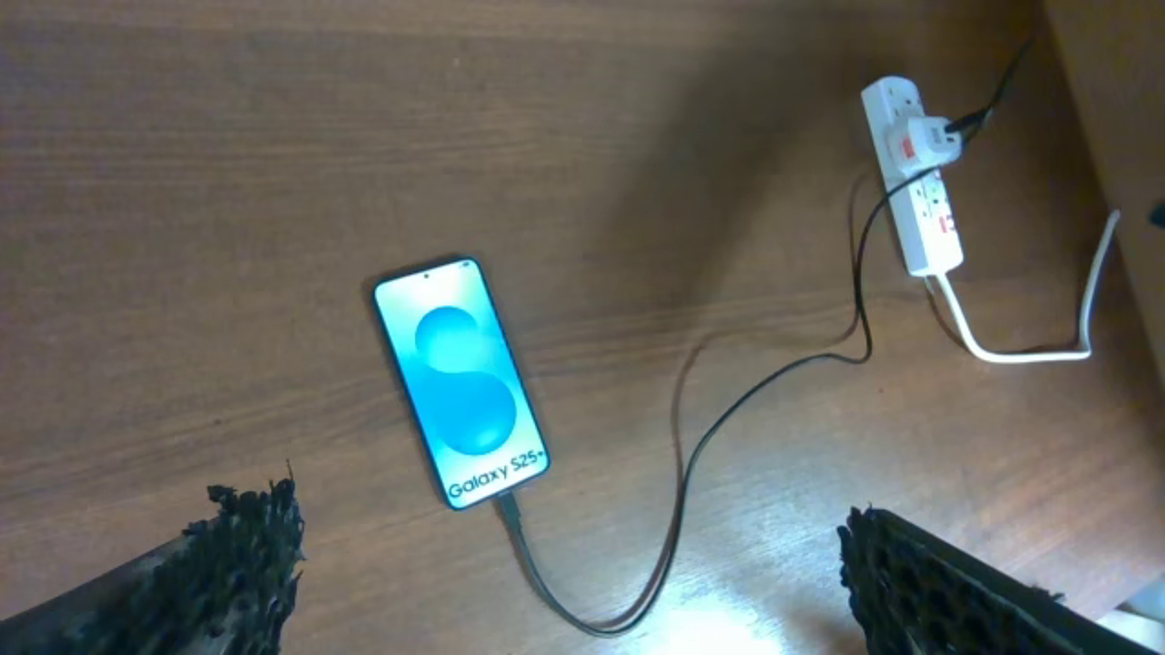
real length of the phone (metres)? Format: JSON
Answer:
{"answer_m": 0.158}
In the real world, how wide is the phone (metres)? Format: JSON
Answer:
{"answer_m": 0.074}
